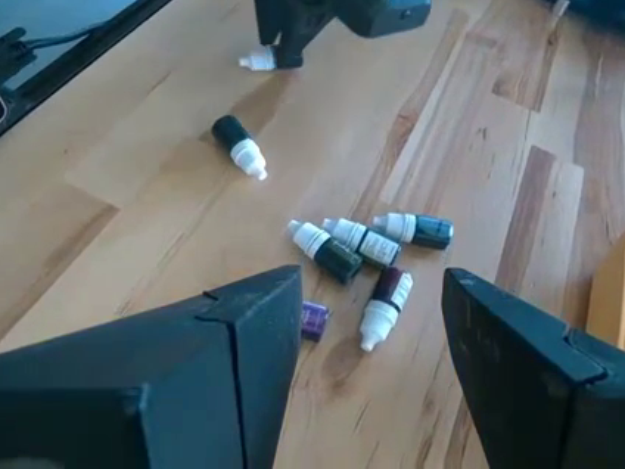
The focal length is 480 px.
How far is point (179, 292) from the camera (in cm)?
26.2
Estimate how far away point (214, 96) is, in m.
0.34
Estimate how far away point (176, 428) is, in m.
0.04
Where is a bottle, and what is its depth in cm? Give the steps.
Pixel: (361, 239)
Endpoints: (323, 221), (395, 259)
Span in pixels = √((395 - 323)² + (259 - 221)²) = 81 px
Physical span ≈ 4.8 cm
Depth = focal length × physical span / span in pixels = 480 × 4.8 / 81 = 28.4 cm
